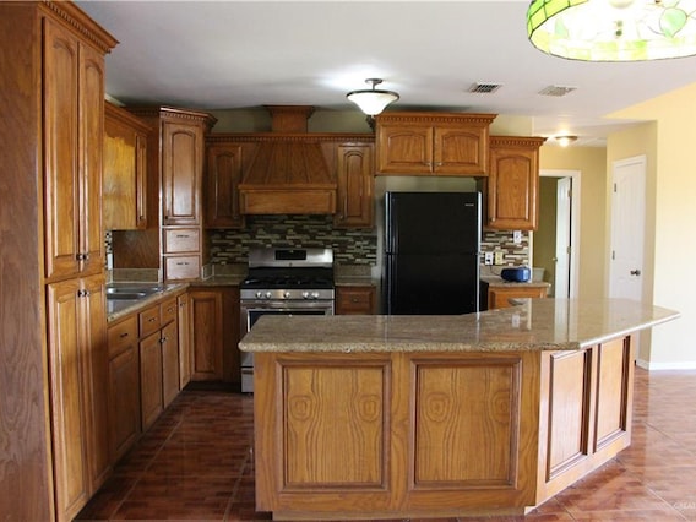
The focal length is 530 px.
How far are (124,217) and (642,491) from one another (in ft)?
11.4

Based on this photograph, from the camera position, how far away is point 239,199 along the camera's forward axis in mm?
4377

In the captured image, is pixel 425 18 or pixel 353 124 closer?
pixel 425 18

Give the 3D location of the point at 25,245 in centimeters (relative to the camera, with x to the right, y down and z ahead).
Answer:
(-119, -6, 196)

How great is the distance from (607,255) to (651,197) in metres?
0.87

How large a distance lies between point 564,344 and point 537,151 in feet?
9.22

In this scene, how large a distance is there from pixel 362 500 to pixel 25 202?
178 centimetres

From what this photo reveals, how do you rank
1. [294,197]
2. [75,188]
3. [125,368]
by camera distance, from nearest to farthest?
1. [75,188]
2. [125,368]
3. [294,197]

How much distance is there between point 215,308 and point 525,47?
2.85m

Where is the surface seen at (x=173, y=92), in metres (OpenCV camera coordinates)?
(-1.29, -1.25, 3.95)

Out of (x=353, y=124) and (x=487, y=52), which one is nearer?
(x=487, y=52)

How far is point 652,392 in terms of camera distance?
4179mm

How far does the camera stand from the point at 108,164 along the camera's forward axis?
3.37 m

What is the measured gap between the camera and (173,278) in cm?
422

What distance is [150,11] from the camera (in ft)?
8.19

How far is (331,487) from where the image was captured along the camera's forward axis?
88.8 inches

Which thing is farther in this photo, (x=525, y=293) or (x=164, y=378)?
(x=525, y=293)

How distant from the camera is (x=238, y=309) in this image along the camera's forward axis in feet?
13.8

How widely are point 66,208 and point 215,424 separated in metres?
1.91

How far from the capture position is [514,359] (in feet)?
7.34

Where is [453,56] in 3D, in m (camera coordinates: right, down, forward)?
(0.62, -1.20, 3.11)

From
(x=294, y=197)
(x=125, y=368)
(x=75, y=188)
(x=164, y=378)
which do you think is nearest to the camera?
(x=75, y=188)

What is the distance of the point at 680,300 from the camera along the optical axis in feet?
15.9
